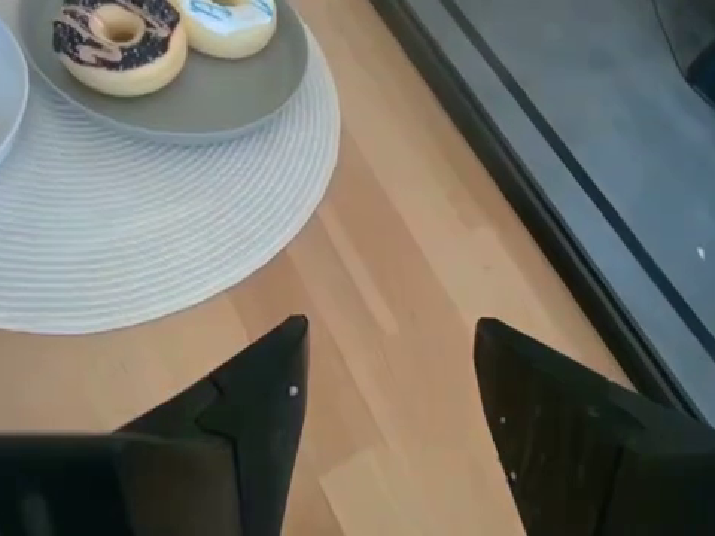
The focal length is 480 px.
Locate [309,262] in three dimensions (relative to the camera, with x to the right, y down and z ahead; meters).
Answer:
(-0.032, -0.004, 0.323)

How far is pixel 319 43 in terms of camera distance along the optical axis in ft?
1.353

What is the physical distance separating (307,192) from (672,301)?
1683 mm

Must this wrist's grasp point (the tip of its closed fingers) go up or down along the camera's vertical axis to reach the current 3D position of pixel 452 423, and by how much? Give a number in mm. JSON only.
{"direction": "down", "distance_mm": 80}

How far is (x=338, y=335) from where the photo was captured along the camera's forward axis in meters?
0.308

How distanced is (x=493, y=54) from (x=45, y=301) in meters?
2.008

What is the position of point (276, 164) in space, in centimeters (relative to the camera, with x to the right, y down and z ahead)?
(-5.8, -7.4, 34.7)

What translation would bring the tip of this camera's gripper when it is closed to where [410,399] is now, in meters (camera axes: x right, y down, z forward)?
(0.025, 0.065, 0.196)

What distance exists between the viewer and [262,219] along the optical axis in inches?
12.80

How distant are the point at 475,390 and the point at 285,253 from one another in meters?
0.155

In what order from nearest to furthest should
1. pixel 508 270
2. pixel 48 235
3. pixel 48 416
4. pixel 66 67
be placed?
pixel 48 416, pixel 48 235, pixel 66 67, pixel 508 270

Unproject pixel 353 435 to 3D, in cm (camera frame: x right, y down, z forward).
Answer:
(-0.2, 9.9, 28.6)

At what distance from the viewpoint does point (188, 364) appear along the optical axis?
0.897 ft

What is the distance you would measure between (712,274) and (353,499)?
1.953 m

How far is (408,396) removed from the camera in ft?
1.004

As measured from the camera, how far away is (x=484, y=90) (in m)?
1.816

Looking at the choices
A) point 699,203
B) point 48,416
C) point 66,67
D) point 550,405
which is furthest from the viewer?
point 699,203

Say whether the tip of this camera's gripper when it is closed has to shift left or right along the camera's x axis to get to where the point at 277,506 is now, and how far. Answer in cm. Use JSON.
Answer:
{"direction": "left", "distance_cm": 2.2}

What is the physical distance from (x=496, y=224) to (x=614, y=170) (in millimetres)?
1712

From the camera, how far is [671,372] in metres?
0.363

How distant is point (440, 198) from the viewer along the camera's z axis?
1.252 feet

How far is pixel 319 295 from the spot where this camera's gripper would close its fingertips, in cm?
20.9

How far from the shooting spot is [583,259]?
0.378 meters

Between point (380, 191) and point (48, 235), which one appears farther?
point (380, 191)

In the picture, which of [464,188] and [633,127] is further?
[633,127]

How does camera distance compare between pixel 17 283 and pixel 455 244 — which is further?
pixel 455 244

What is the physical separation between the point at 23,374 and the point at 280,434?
0.758 ft
